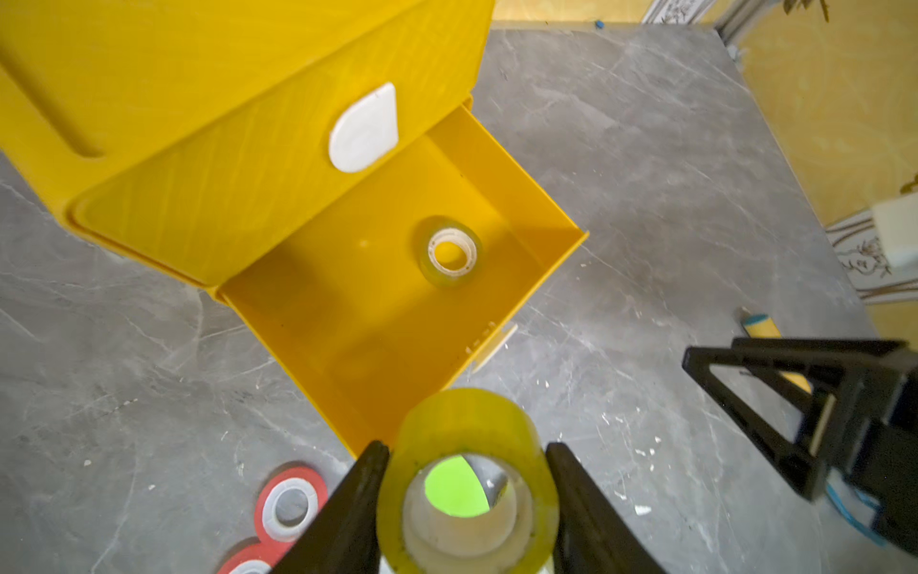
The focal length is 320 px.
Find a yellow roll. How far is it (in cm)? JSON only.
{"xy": [464, 421], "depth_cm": 7.6}
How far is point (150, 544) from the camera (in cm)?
23.5
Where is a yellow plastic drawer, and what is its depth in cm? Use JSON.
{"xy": [374, 337], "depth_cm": 22.6}
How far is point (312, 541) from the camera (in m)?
0.06
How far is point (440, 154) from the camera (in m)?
0.28
